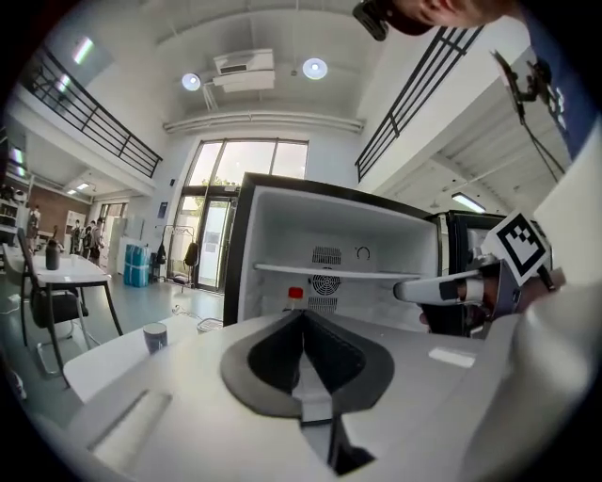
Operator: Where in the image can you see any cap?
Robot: x=295, y=294
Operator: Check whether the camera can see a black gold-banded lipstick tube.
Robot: no
